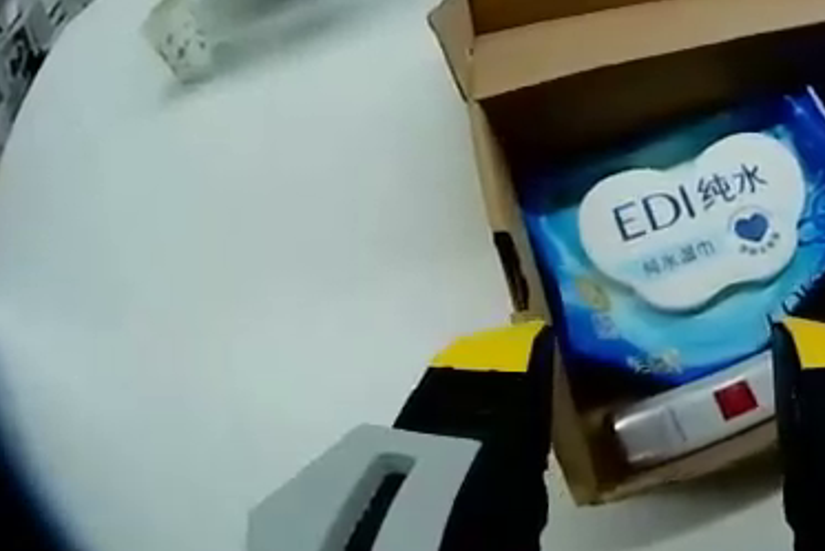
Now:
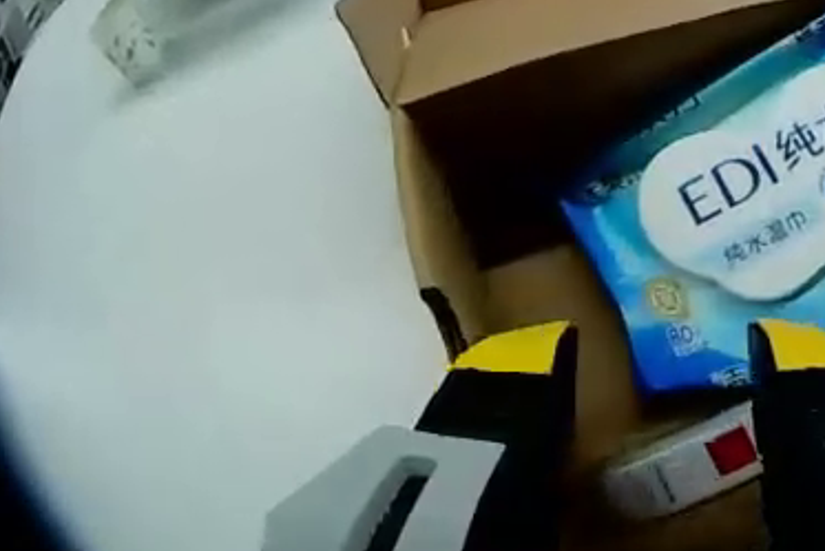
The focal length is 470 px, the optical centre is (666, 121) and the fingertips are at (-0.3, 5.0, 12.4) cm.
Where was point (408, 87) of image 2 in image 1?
[480, 87]
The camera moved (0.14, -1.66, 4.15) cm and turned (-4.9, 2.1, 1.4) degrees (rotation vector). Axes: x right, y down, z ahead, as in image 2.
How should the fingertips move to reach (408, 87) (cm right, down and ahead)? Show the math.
Match in image 1: (480, 87)
Lens distortion: too large to triangulate
Depth ≈ 14.3 cm
Right of the camera ≈ -8.8 cm
Down from the camera ≈ -1.1 cm
From the fingertips = (right, down, depth) - fingertips = (-8.8, -1.1, 14.3) - (-0.3, 5.0, 12.4) = (-8.5, -6.1, 1.9) cm
If I closed now, would that point be between the fingertips? no
